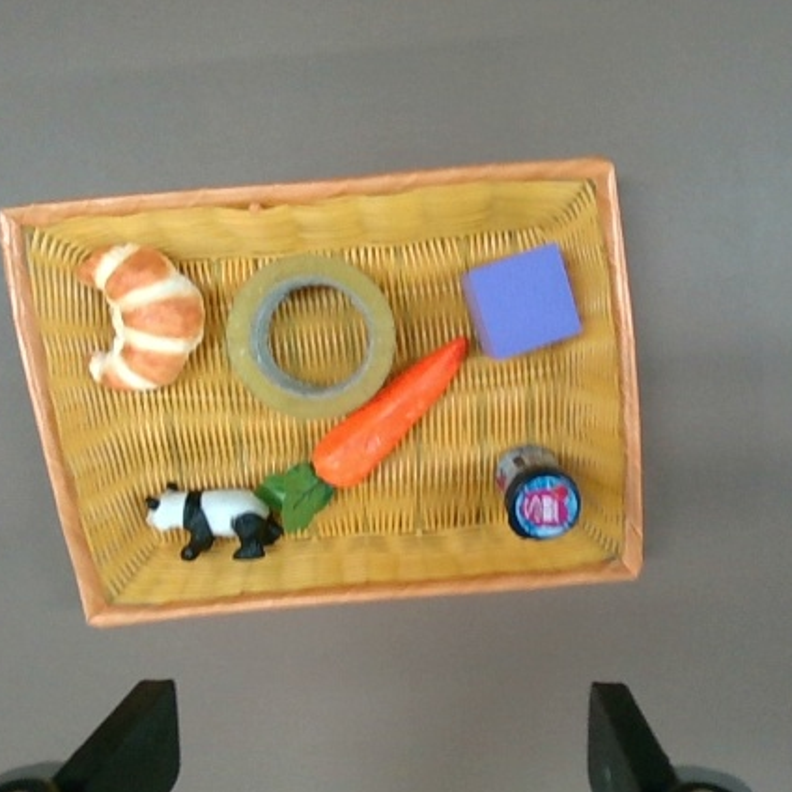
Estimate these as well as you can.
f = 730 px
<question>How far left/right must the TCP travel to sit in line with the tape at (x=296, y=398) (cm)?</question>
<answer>left 8</answer>
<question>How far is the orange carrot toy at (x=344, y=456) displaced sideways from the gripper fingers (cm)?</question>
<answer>left 5</answer>
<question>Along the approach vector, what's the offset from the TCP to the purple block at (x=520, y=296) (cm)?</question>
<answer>32</answer>
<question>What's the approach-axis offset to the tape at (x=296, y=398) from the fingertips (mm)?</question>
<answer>334</answer>
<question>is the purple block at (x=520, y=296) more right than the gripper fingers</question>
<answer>yes</answer>
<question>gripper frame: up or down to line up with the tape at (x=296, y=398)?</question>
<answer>up</answer>
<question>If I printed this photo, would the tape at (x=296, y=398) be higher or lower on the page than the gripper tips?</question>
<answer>higher</answer>
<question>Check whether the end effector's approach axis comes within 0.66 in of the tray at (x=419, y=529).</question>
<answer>no</answer>
